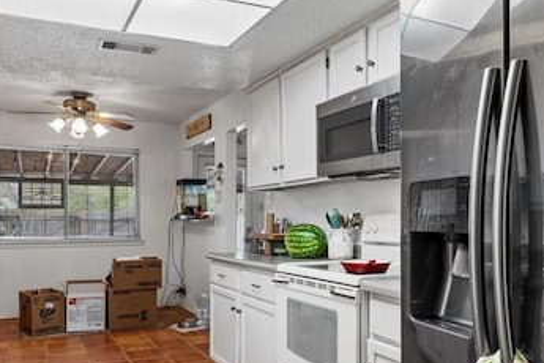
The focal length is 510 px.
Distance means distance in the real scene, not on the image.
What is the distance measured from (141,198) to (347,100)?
4026 millimetres

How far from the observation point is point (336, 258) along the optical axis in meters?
3.16

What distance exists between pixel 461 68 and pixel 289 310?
174 cm

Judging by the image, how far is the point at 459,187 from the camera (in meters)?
1.19

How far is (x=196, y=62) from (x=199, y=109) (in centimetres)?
205

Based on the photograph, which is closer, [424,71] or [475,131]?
[475,131]

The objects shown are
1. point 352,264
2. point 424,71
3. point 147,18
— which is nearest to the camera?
point 424,71

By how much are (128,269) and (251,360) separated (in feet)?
7.86

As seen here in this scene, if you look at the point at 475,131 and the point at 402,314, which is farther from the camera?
the point at 402,314

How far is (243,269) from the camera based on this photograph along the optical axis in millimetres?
3341

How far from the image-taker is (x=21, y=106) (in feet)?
17.8

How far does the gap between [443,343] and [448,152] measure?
464mm

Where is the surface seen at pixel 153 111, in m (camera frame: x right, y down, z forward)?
(-1.33, -0.78, 5.77)

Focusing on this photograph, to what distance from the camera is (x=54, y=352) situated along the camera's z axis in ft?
13.9

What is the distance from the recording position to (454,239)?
51.4 inches

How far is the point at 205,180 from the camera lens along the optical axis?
5.92m

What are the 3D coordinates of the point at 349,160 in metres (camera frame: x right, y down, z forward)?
(0.42, -0.11, 2.80)

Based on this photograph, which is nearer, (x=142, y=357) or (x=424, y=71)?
(x=424, y=71)

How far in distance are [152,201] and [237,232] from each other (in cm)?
163

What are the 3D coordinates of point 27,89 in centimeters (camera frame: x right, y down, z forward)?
(-221, -83, 464)

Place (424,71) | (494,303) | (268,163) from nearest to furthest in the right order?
1. (494,303)
2. (424,71)
3. (268,163)

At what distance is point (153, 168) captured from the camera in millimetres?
6335

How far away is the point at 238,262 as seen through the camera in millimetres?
3369
